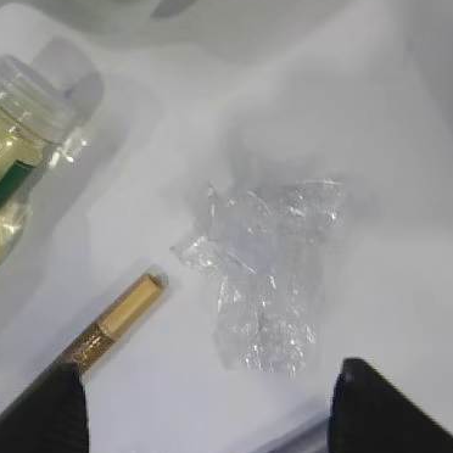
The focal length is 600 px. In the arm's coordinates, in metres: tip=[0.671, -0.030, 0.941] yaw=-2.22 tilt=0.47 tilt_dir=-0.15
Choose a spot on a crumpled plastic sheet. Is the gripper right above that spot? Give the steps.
Crumpled plastic sheet: at (267, 281)
Where the gripper would land: (278, 302)
Error right in the image ~ -0.004 m
Error up in the image ~ 0.009 m
Image right, in the arm's axes = (cos(yaw), sin(yaw)) = (cos(-2.22), sin(-2.22)) = (-0.605, -0.797)
Image up, in the arm's axes = (-sin(yaw), cos(yaw)) = (0.797, -0.605)
Move = error right * image right + error up * image up = -0.004 * (-0.605, -0.797) + 0.009 * (0.797, -0.605) = (0.010, -0.002) m
New position = tip + move = (0.671, -0.030) + (0.010, -0.002) = (0.681, -0.032) m
Length of the move = sqrt(0.010**2 + (-0.002)**2) = 0.010 m
Lined up (within 0.02 m)? 0.010 < 0.02, so yes
